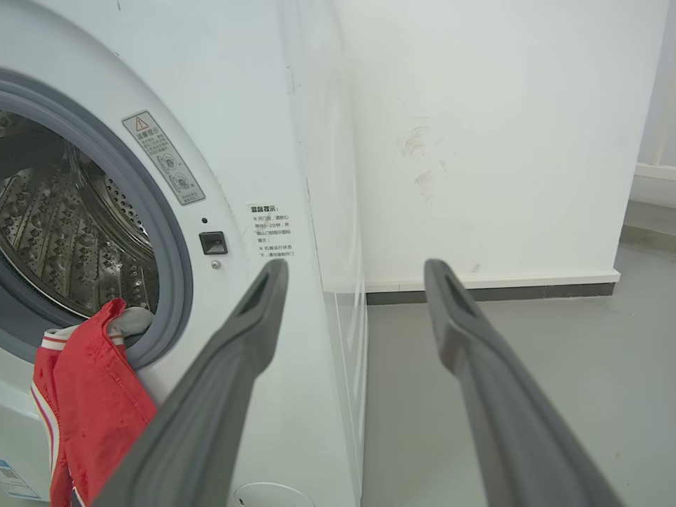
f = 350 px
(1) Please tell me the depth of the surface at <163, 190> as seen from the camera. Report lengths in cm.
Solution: Depth: 30.9 centimetres.
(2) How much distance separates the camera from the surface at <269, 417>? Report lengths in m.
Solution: Roughly 0.400 metres.
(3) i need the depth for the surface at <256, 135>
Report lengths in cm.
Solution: Looks like 25.8 centimetres.
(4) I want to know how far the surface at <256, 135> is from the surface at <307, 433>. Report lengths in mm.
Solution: Around 335 millimetres, point to point.
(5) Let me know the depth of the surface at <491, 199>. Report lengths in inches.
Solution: 34.1 inches, roughly.
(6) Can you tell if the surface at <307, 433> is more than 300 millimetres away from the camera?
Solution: Yes
